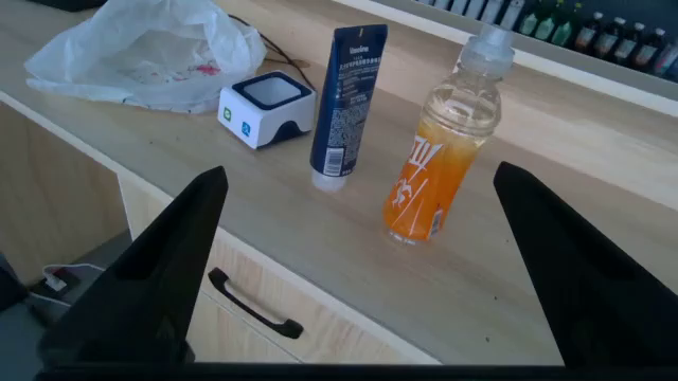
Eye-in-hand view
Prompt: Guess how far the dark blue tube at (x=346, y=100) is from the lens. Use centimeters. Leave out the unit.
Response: 36.7

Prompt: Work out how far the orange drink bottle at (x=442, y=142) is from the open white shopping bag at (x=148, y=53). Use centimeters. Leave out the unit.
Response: 60.9

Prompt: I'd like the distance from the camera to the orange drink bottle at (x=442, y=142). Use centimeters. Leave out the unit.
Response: 31.4

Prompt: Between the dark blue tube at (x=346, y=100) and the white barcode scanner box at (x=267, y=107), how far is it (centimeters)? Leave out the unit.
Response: 14.7

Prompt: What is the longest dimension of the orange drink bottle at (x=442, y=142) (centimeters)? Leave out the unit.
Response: 21.9

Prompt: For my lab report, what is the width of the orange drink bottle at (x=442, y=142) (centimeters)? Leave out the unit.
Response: 6.0

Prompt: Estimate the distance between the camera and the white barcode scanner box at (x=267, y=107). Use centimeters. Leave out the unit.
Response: 46.9

